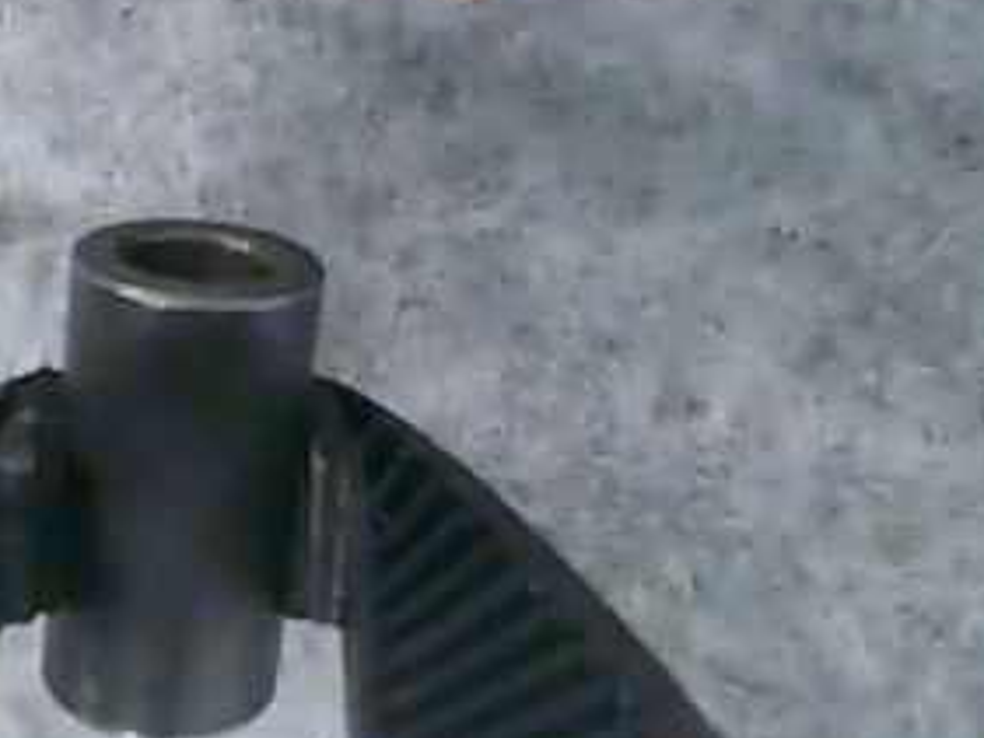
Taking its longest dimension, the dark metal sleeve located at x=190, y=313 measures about 4 centimetres.
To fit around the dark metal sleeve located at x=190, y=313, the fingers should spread 2 centimetres.
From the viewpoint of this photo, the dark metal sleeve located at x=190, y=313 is 12 centimetres away.
